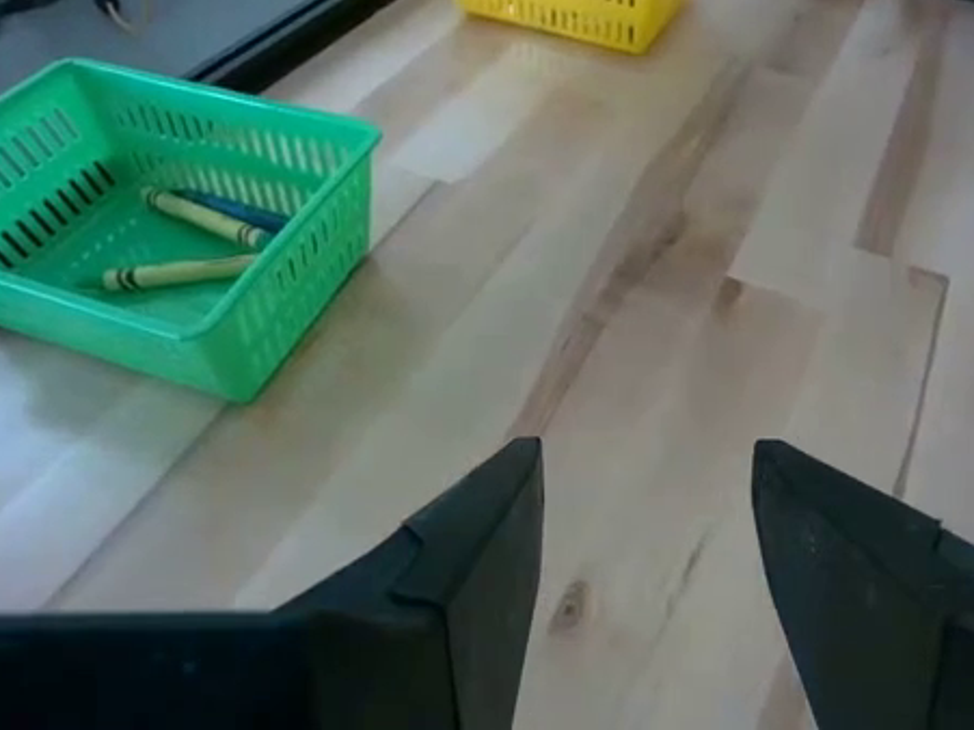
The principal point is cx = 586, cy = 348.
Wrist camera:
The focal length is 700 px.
Give the vector from the gripper fingertips to the blue crayon in mm, in the camera frame with x right, y up, z backward.

(-177, 83, -196)

